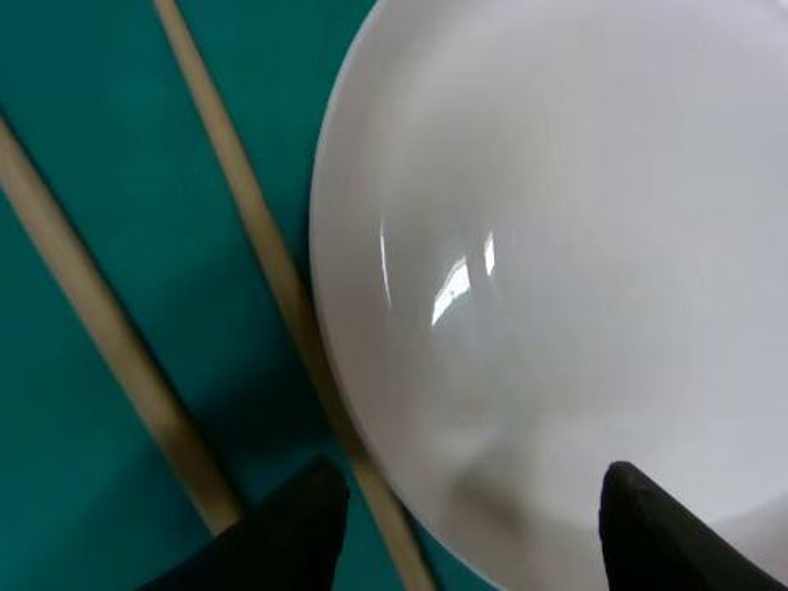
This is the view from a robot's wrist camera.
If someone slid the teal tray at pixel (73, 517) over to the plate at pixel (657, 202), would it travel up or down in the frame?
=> Up
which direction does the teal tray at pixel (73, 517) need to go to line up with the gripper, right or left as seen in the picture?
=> Right
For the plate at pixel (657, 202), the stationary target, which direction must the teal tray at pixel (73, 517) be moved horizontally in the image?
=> Right
